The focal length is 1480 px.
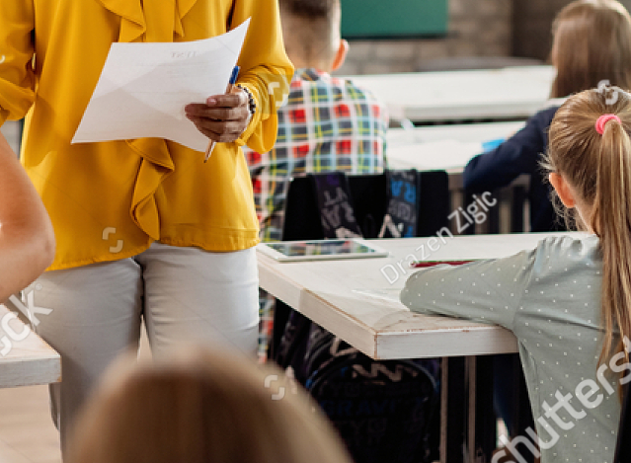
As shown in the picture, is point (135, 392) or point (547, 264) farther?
point (547, 264)

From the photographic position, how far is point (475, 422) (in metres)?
2.31

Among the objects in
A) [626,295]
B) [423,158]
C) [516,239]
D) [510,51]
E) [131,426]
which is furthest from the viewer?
[510,51]

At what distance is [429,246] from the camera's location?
2603 mm

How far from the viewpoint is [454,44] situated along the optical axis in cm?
625

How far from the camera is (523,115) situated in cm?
463

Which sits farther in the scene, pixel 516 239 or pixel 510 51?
pixel 510 51

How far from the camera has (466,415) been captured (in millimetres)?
2357

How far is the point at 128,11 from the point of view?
1.94 meters

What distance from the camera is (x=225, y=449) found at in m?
0.80

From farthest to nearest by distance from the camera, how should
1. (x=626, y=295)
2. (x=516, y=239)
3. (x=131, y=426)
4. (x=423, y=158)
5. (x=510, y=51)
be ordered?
1. (x=510, y=51)
2. (x=423, y=158)
3. (x=516, y=239)
4. (x=626, y=295)
5. (x=131, y=426)

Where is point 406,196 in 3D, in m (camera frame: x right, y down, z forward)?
(0.18, -0.07, 2.87)

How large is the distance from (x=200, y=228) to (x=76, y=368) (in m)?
0.25

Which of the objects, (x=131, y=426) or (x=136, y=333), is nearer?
(x=131, y=426)

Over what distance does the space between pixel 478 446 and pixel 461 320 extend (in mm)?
328

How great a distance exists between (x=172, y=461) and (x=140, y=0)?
124cm

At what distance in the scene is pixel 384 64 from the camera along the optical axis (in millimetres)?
6089

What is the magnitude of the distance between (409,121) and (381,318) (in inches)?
90.0

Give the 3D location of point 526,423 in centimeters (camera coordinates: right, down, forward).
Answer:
(39, 35, 278)

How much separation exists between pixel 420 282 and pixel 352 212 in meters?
0.73

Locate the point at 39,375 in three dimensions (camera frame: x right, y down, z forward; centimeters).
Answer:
(-35, 18, 187)

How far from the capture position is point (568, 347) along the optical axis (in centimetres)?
199

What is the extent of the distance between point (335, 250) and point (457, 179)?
4.57 ft
